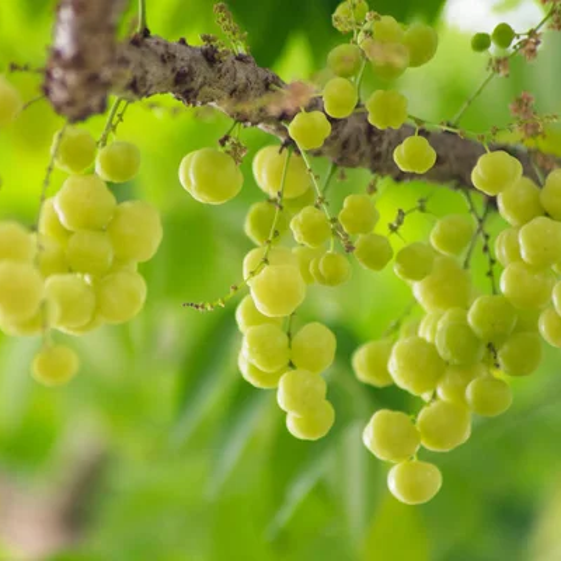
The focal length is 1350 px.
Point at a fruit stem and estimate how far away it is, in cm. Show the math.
Location: (265, 253)
Endpoints: (212, 310), (291, 149)
Size in the image = √((291 − 212)² + (310 − 149)²) = 179 px
Physical size ≈ 5.5 cm
Depth = focal length × physical size ÷ size in the image = 1350 × 5.5 ÷ 179 = 41.5 cm
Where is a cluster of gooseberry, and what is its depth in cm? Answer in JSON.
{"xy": [487, 323], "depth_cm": 45.5}
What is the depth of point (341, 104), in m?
0.422
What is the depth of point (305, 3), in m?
0.555
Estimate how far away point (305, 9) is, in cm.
55.6
